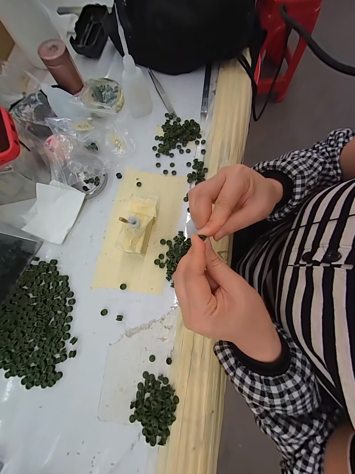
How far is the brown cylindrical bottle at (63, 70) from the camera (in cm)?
30.1
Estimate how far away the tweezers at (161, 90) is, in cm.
32.2
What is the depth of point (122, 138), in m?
0.302
